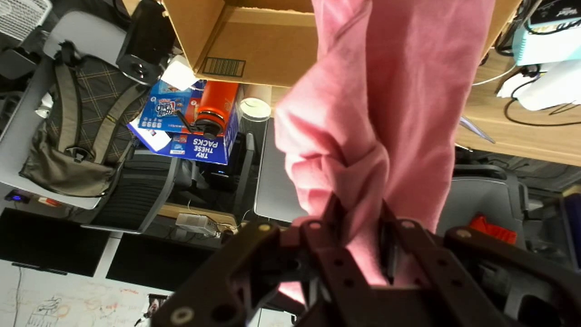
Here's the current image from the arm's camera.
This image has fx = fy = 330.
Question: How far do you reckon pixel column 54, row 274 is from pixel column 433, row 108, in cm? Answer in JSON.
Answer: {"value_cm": 320.3}

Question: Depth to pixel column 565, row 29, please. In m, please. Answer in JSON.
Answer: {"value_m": 0.598}

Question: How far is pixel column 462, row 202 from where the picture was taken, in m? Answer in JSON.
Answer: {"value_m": 2.106}

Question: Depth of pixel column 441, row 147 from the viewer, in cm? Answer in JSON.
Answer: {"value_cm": 16.9}

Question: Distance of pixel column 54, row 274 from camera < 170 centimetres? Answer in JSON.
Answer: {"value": false}

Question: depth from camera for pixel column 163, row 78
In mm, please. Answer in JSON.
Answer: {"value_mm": 850}

